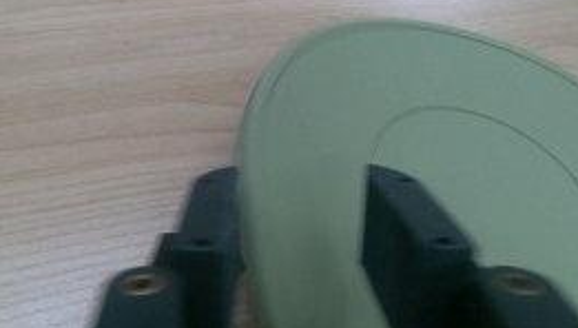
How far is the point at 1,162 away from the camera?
15.4cm

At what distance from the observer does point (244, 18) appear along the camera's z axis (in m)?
0.191

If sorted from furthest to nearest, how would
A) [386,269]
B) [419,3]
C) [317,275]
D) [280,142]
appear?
[419,3] → [280,142] → [317,275] → [386,269]

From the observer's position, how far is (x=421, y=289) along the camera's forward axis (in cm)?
7.5

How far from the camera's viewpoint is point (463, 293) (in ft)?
0.247

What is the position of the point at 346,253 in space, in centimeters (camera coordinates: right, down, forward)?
(1.5, 2.4, 12.7)

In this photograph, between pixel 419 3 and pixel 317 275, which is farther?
pixel 419 3

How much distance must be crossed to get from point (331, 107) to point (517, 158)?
0.211 feet

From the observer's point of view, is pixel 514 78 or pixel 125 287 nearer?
pixel 125 287

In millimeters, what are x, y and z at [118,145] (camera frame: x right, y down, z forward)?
(-58, -6, 160)

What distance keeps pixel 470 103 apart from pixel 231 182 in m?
0.107

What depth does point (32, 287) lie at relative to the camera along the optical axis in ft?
0.447

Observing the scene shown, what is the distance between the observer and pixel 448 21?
202 mm

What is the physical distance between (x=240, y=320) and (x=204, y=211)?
0.181 ft

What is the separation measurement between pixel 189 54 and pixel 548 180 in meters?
0.131

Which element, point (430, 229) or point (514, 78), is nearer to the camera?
point (430, 229)

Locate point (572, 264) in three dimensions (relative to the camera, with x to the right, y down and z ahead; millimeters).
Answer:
(79, 29, 140)

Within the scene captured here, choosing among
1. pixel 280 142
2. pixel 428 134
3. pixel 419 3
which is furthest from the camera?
pixel 419 3

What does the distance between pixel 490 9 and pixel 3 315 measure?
212 millimetres

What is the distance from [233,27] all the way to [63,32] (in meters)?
0.066

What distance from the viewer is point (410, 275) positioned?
7.8 centimetres

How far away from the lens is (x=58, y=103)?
16.6cm

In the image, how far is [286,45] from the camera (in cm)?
18.7
